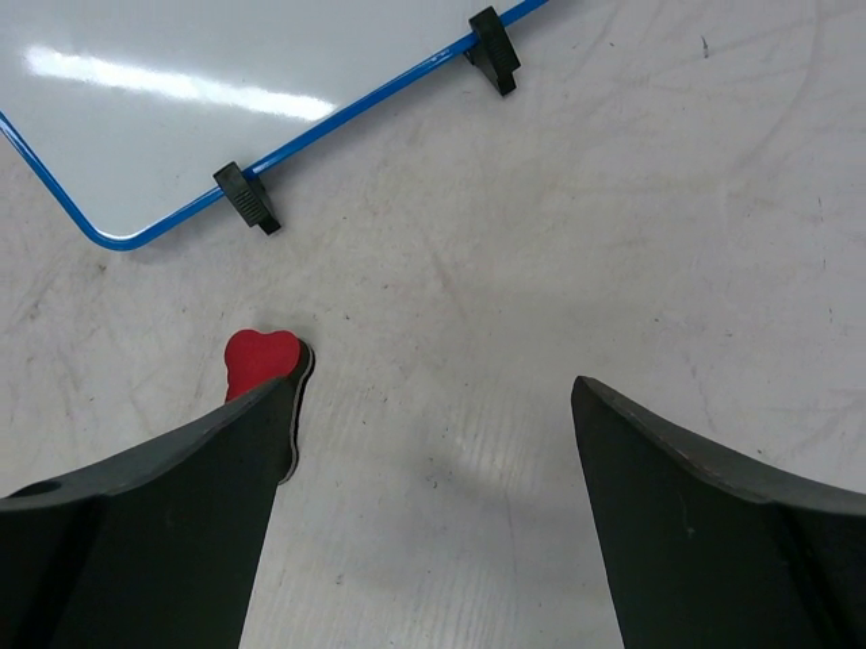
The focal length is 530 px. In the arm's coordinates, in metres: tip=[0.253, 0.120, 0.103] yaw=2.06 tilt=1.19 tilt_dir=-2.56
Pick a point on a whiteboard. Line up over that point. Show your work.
Whiteboard: pixel (130, 100)
Where the gripper would land: (479, 431)
Gap right in the picture: about -0.161 m
Gap up in the picture: about 0.159 m
Picture right, in the arm's axes = (cos(yaw), sin(yaw)) = (cos(2.06), sin(2.06)) = (-0.470, 0.883)
Picture up, in the arm's axes = (-sin(yaw), cos(yaw)) = (-0.883, -0.470)
Move = gap right * picture right + gap up * picture up = -0.161 * (-0.470, 0.883) + 0.159 * (-0.883, -0.470) = (-0.065, -0.217) m
Goal = tip + move = (0.253, 0.120) + (-0.065, -0.217) = (0.188, -0.097) m
Length of the move = sqrt((-0.065)^2 + (-0.217)^2) = 0.227 m
Lined up to begin with (within 0.02 m)? 0.227 >= 0.02, so no
